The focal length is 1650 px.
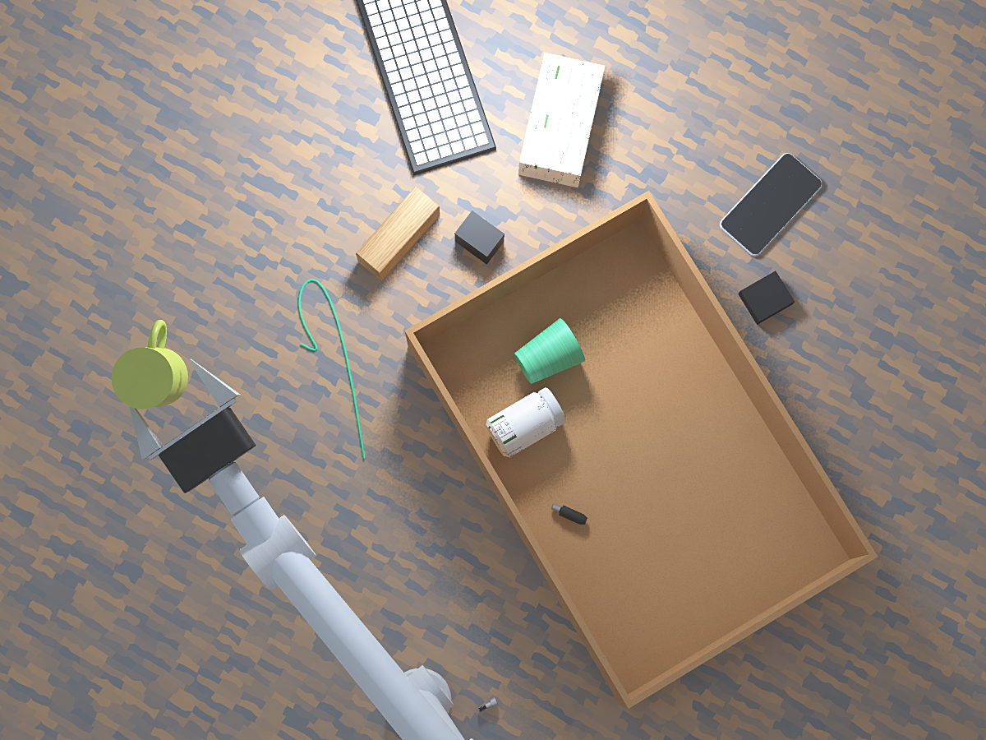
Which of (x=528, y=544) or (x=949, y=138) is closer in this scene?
(x=528, y=544)

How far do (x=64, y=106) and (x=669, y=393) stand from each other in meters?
1.000

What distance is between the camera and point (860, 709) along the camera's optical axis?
2.333m

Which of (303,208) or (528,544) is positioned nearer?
(528,544)

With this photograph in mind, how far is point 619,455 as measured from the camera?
7.835ft

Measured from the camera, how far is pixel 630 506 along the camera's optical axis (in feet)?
7.794

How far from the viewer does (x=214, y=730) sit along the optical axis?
231.8 centimetres

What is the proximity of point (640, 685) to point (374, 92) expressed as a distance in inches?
37.75

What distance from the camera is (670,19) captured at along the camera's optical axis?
8.225 feet

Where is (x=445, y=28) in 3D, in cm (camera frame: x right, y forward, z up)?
(-7.1, 248.2, 51.5)

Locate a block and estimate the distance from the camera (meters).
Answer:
[398, 233], 2.388 meters

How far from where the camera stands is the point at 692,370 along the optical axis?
7.910 ft

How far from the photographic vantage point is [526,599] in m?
2.354

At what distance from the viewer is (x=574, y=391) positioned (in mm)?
2403

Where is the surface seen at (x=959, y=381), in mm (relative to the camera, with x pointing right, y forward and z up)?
(684, 2416, -17)

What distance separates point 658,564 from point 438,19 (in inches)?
34.58

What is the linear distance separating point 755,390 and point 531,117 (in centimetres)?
51.5

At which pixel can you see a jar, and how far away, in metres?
[525, 422], 2.331 metres
